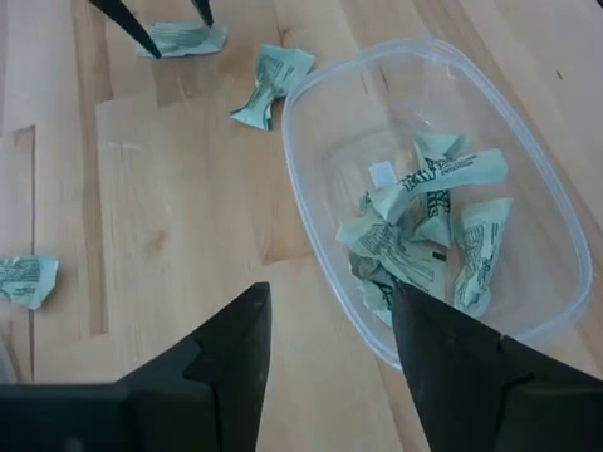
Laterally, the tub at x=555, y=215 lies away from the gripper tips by 11.8 centimeters right.
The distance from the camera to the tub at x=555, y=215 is 19.9 centimeters.
